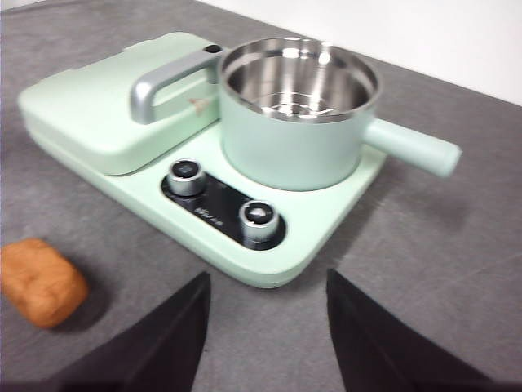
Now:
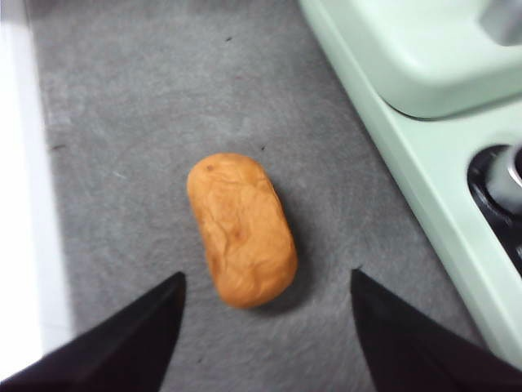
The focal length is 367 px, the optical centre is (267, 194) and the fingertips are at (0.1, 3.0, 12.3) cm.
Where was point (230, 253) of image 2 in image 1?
[29, 287]
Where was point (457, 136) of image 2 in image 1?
[151, 175]
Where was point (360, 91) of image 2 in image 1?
[92, 177]
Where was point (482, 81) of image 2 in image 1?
[145, 144]
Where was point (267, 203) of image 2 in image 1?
[46, 253]
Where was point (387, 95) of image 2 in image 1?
[104, 170]
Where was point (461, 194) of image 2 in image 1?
[162, 200]
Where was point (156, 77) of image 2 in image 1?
out of view
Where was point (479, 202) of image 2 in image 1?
[173, 199]
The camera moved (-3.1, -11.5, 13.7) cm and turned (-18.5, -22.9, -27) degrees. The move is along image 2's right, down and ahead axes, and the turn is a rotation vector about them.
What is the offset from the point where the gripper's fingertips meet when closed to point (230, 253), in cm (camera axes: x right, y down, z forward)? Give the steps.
Match in image 1: (29, 287)
Lens distortion: small
Corrected for the turn = (29, 287) rotated by (18.5, 22.9, 27) degrees = (209, 95)
Disparity in y = 95 - 253 = -158 px
Pixels from centre = 95 - 194 = -99 px
Depth = (focal length * move down - pixels from centre * move ahead) / disparity = (367 * (-11.5) - (-99) * 13.7) / (-158) = (-4220.5 - (-1356.3)) / (-158) = -2864.2 / (-158) = 18.1 cm
Right of the camera = (x - centre x) * depth / focal length = (230 - 267) * 18.1 / 367 = -1.8 cm
Down from the camera = (y - centre y) * depth / focal length = (253 - 194) * 18.1 / 367 = 2.9 cm
From the fingertips = (right, down, depth) - fingertips = (-1.8, 2.9, 18.1) - (0.1, 3.0, 12.3) = (-1.9, -0.1, 5.8) cm
Would the fingertips close on that exact spot? no
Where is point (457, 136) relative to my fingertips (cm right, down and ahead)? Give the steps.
Match in image 1: (151, 175)
Lens distortion: small
Corrected for the turn = (151, 175) rotated by (18.5, 22.9, 27) degrees = (345, 36)
Disparity in x = 345 - 457 = -112 px
Pixels from centre = 345 - 267 = 78 px
Depth = (focal length * move right - pixels from centre * move ahead) / disparity = (367 * (-3.1) - 78 * 13.7) / (-112) = (-1137.7 - 1068.6) / (-112) = -2206.3 / (-112) = 19.7 cm
Right of the camera = (x - centre x) * depth / focal length = (457 - 267) * 19.7 / 367 = 10.2 cm
Down from the camera = (y - centre y) * depth / focal length = (136 - 194) * 19.7 / 367 = -3.1 cm
From the fingertips = (right, down, depth) - fingertips = (10.2, -3.1, 19.7) - (0.1, 3.0, 12.3) = (10.1, -6.1, 7.4) cm
Would the fingertips close on that exact spot? no
